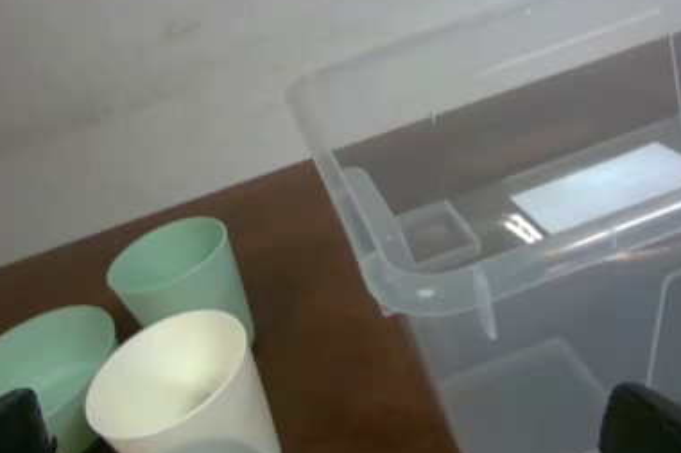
> If the container at (610, 156) were pushed directly away from the centre of the photo, which way would it move in the image, left or right?
(A) right (B) left
(A) right
> If this photo were rotated 90 degrees counterclockwise, would the teal bowl at (45, 357) end up nearer the top or bottom?
(A) bottom (B) top
(A) bottom
